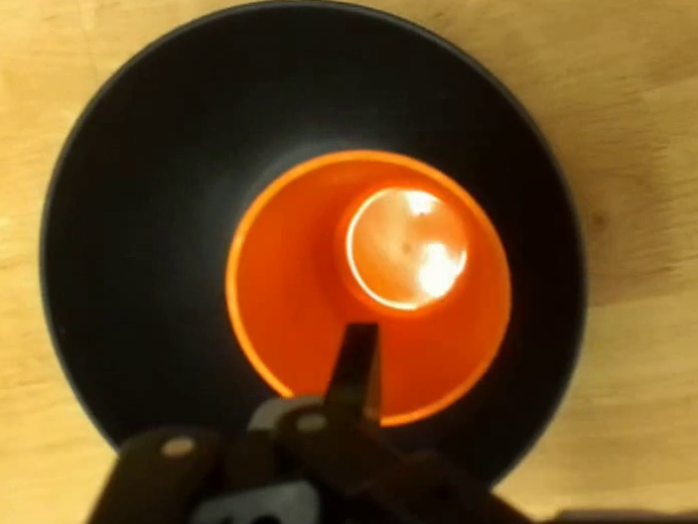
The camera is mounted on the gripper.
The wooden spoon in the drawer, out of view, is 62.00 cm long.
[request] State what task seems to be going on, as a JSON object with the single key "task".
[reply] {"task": "placing a cup in a bowl or taking it out"}
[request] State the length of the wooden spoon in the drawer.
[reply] 62.00 cm
[request] How far from the black bowl at [140, 187] is point [217, 217]? Use m. Number only.
[reply] 0.029
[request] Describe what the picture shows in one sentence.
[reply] A dark gripper reaches over an orange cup sitting inside a round black bowl on a light wooden surface.
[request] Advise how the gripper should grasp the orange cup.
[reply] Pinch it gently by the rim.
[request] Work out how far point [199, 438] is from the camera's viewpoint. Use m. Number only.
[reply] 0.112
[request] At what distance from the camera does point [126, 449] appear? Use m. Number only.
[reply] 0.111
[request] Give me the range from the camera to the black bowl at [140, 187]. Use m. Number only.
[reply] 0.260
